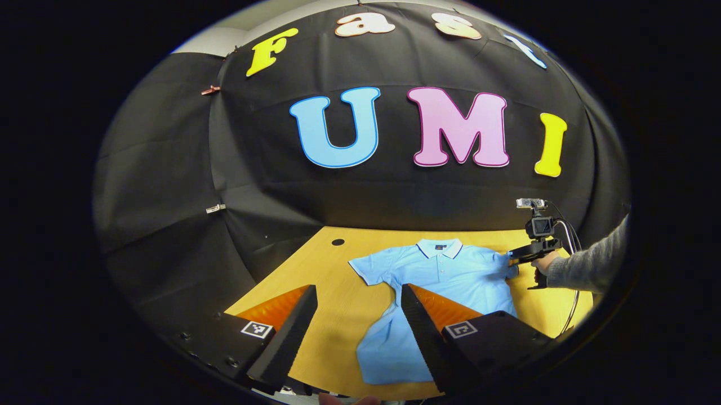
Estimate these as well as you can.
(1) Point to the wooden table, then give the depth in centimetres. Answer "skip" if you can't see it.
Solution: (338, 304), 40.5 cm
(2) 130 cm: is the spot at pixel (238, 293) farther than that from the camera?
Solution: no
(3) depth of the spot at pixel (437, 246) relative to the spot at pixel (493, 281), how much more
Solution: 25.1 cm
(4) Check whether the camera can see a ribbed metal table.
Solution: no
(5) How much distance lies between the light blue polo shirt at (451, 275) and the spot at pixel (506, 152), point to point? Answer "skip" if you can't see it.
Solution: 51.0 cm
